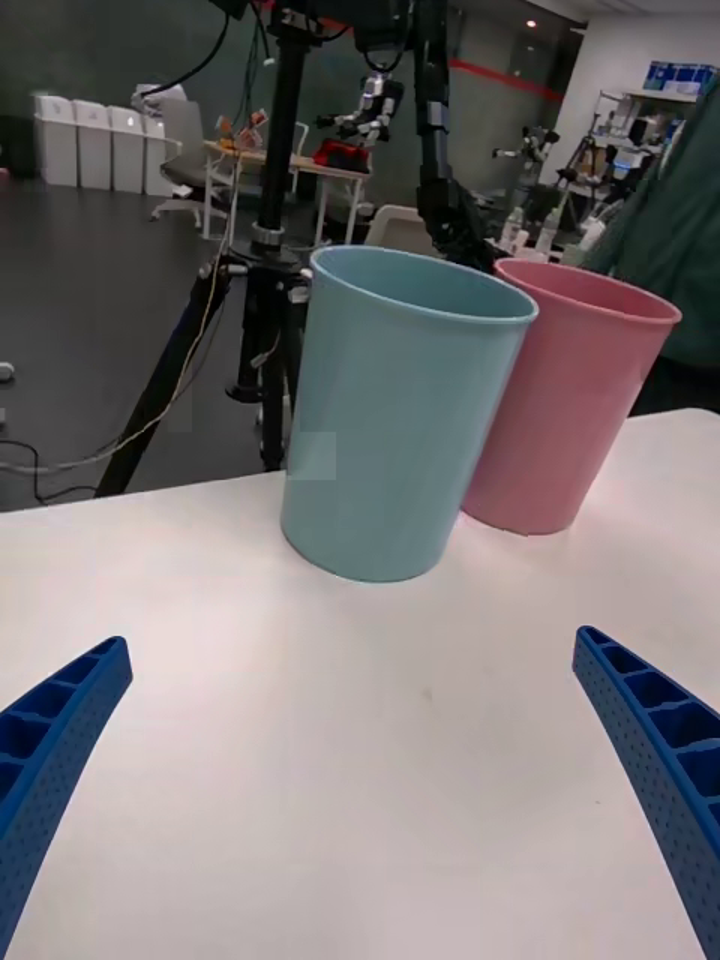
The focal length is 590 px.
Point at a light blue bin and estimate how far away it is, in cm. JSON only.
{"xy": [399, 422], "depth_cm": 38.9}
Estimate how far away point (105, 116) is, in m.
5.361
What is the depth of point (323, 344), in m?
0.388
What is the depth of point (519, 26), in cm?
658.2
